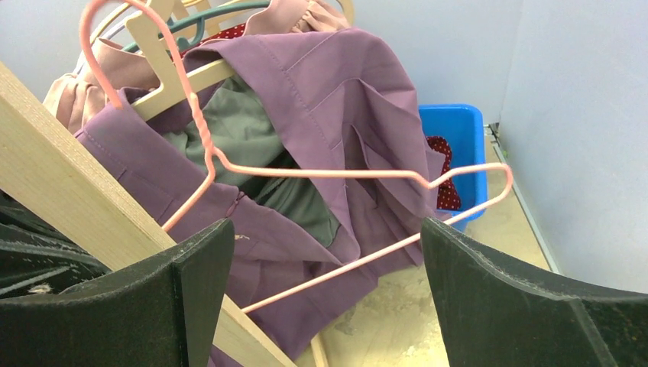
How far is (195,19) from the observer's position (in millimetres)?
322

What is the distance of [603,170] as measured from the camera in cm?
48.6

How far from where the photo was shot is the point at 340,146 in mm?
335

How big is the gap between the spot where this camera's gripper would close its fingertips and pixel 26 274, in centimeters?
17.5

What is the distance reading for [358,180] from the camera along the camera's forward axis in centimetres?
45.3

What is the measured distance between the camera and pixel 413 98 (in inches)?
14.42

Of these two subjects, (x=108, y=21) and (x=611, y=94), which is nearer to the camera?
(x=108, y=21)

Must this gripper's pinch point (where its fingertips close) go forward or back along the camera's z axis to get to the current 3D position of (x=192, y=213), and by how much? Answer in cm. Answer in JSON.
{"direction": "forward", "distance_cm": 12.7}

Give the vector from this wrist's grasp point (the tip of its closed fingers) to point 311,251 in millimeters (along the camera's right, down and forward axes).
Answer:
(-16, 43, 162)

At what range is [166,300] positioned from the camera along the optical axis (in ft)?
0.29

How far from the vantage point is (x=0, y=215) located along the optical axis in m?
0.18

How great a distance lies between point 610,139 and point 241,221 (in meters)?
0.52

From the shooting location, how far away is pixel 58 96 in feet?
0.95

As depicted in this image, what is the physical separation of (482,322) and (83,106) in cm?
35.1

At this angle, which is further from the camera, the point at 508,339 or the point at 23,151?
the point at 23,151

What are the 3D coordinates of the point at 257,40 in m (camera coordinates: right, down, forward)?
(-0.063, -0.127, 0.283)

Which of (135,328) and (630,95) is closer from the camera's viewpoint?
(135,328)

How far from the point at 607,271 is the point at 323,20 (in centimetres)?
54.3

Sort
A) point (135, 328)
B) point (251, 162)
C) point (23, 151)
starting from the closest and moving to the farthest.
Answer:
point (135, 328) → point (23, 151) → point (251, 162)

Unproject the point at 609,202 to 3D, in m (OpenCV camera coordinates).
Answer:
(0.407, 0.019, 0.478)

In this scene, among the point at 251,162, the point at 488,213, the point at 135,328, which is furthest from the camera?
the point at 488,213

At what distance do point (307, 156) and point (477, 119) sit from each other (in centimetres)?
49.6

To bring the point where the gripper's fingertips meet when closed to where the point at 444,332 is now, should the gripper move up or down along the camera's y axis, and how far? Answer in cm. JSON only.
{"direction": "down", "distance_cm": 3.7}

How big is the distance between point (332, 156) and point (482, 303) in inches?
9.53

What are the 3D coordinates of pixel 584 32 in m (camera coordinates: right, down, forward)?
(0.381, -0.235, 0.492)

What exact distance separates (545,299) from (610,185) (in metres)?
0.55

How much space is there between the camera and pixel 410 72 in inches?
29.87
